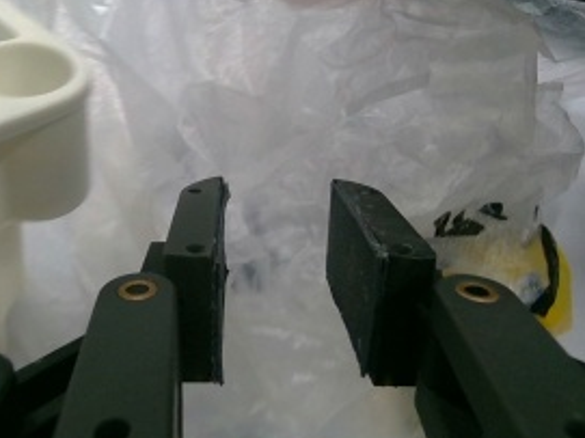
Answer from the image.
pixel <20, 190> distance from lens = 6.8 cm
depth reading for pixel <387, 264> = 7.7 cm
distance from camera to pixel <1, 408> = 4.9 cm
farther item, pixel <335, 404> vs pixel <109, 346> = pixel <335, 404>
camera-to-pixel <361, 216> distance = 9.0 cm
